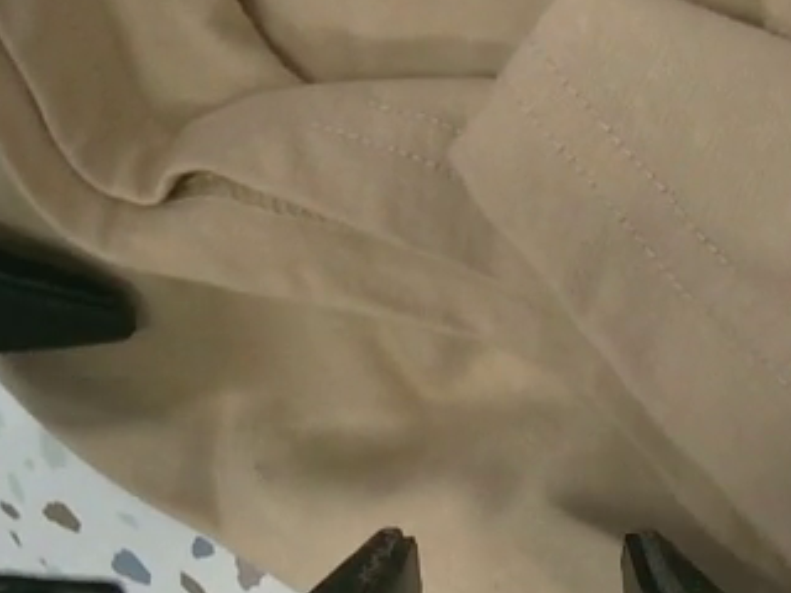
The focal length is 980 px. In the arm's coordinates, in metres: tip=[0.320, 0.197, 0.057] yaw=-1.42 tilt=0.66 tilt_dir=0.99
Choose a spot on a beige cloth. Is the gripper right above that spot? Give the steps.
Beige cloth: at (564, 186)
Spot straight below the gripper: (585, 484)
Error right in the image: about -0.001 m
Error up in the image: about 0.052 m
Image right, in the arm's axes = (cos(yaw), sin(yaw)) = (cos(-1.42), sin(-1.42)) = (0.150, -0.989)
Image up, in the arm's axes = (-sin(yaw), cos(yaw)) = (0.989, 0.150)
Move = error right * image right + error up * image up = -0.001 * (0.150, -0.989) + 0.052 * (0.989, 0.150) = (0.051, 0.009) m
Goal = tip + move = (0.320, 0.197) + (0.051, 0.009) = (0.371, 0.206) m
Distance to move = sqrt(0.051^2 + 0.009^2) = 0.052 m
Lined up (within 0.02 m)? 0.052 >= 0.02, so no
